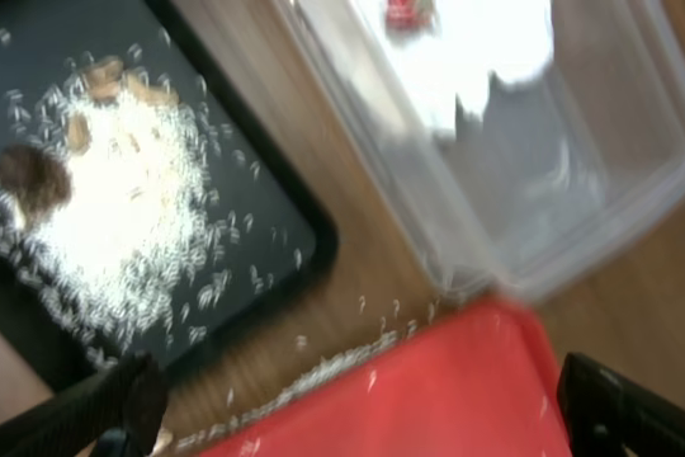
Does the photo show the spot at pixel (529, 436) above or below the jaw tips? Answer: below
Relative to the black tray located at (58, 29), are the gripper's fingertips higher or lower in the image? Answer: lower
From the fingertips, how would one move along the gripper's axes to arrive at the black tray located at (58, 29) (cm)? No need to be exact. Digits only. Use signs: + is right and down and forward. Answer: [-20, -7, 22]
